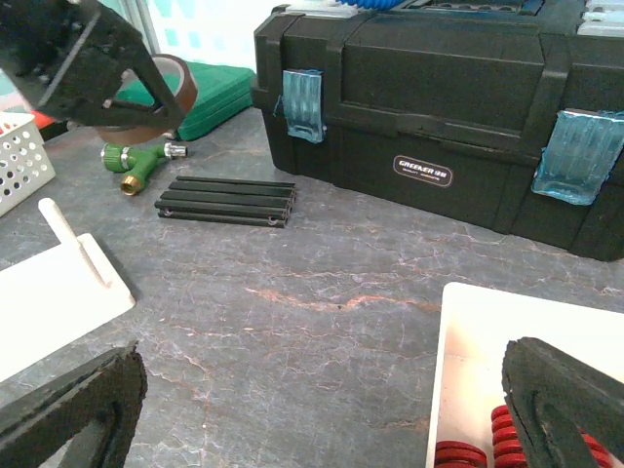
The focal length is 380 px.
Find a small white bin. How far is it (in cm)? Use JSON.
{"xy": [26, 170], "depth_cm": 47.8}
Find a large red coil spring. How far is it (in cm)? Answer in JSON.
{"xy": [508, 448], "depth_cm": 20.7}
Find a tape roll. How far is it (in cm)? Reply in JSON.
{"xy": [168, 63], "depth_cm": 30.0}
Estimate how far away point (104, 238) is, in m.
0.41
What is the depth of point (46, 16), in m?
0.19
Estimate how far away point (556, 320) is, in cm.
22.4
